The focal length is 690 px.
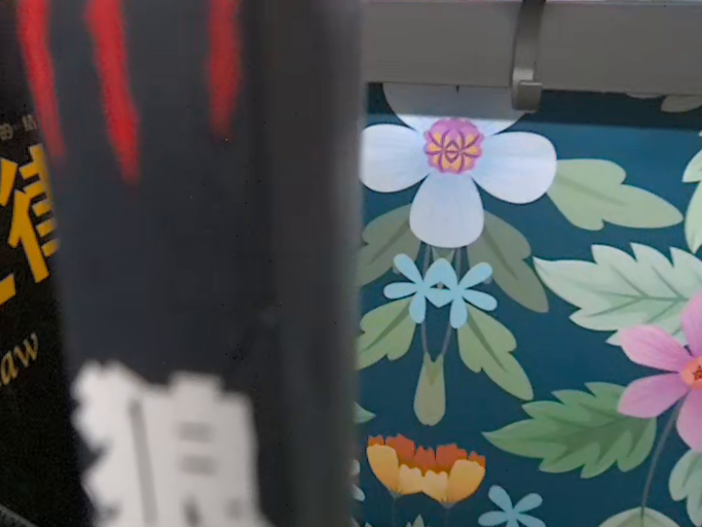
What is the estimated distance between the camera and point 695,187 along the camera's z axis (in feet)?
1.043

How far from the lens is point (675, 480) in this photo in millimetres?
371

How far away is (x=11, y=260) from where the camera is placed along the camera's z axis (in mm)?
142

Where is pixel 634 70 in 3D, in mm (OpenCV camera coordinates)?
(100, -66, 264)

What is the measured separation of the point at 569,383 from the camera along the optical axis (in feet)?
1.185

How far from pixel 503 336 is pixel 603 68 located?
0.448 ft

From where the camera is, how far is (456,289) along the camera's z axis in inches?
13.83

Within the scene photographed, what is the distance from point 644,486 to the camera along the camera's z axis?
1.231 ft

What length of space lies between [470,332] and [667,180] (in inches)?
4.25

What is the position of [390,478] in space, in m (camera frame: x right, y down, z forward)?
(0.019, 0.110, 0.397)

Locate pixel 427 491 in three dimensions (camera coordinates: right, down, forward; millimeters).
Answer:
(38, 115, 396)

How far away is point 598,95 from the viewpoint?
1.010 ft

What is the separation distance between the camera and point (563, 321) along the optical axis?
34.9cm

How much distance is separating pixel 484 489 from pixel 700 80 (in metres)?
0.221

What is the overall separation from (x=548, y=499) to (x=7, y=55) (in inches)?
13.31

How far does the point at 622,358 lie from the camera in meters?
0.352
